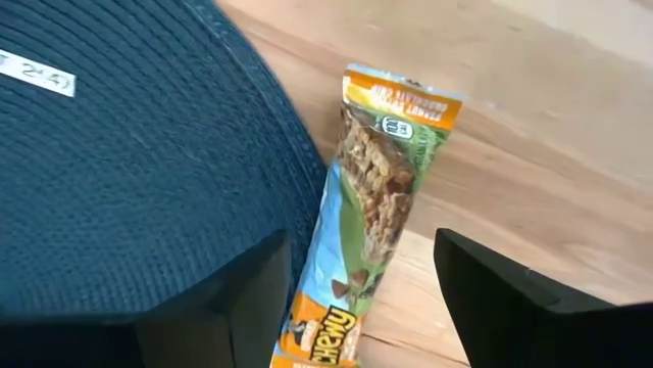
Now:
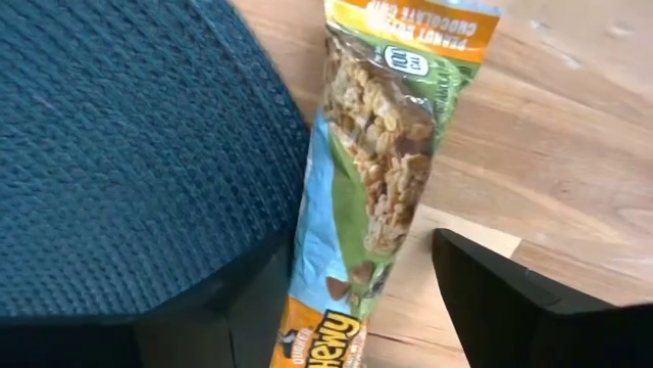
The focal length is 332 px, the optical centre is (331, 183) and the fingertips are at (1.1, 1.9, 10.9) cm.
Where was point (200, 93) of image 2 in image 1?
[249, 138]
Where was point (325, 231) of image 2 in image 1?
[333, 245]
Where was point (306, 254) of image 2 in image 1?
[317, 261]
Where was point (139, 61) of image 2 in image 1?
[208, 114]
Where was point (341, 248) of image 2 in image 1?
[343, 258]
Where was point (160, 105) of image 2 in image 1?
[219, 145]
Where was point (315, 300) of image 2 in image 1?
[322, 297]
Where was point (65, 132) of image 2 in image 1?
[149, 160]
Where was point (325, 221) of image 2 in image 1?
[334, 237]
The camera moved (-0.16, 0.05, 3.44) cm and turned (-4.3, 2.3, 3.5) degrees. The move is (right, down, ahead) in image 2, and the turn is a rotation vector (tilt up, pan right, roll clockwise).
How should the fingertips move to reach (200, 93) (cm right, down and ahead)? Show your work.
Same point in image 1: (249, 138)
Lens distortion: small
Corrected for the turn = (249, 138) rotated by (4.3, -2.3, -3.5) degrees = (230, 117)
Disparity in x = 230 − 200 = 30 px
Pixels from centre = 230 − 331 = -101 px
Depth = (focal length × move right − pixels from centre × move ahead) ÷ disparity = (332 × (-0.16) − (-101) × 3.44) ÷ 30 = (-53.12 − (-347.44)) ÷ 30 = 294.32 ÷ 30 = 9.8 cm
Right of the camera = (x − centre x) × depth ÷ focal length = (200 − 331) × 9.8 ÷ 332 = -3.9 cm
Down from the camera = (y − centre y) × depth ÷ focal length = (93 − 183) × 9.8 ÷ 332 = -2.7 cm
From the fingertips = (right, down, depth) − fingertips = (-3.9, -2.7, 9.8) − (1.1, 1.9, 10.9) = (-5.0, -4.6, -1.1) cm
Between the fingers? no
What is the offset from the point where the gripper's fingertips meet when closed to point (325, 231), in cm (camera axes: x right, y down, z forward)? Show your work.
Same point in image 1: (333, 245)
Lens distortion: small, but the point shifts too little to triangulate reliably
Estimated depth ≈ 9.1 cm
Right of the camera = (x − centre x) × depth ÷ focal length = (325 − 331) × 9.1 ÷ 332 = -0.2 cm
Down from the camera = (y − centre y) × depth ÷ focal length = (231 − 183) × 9.1 ÷ 332 = 1.3 cm
From the fingertips = (right, down, depth) − fingertips = (-0.2, 1.3, 9.1) − (1.1, 1.9, 10.9) = (-1.3, -0.6, -1.8) cm
Between the fingers? maybe
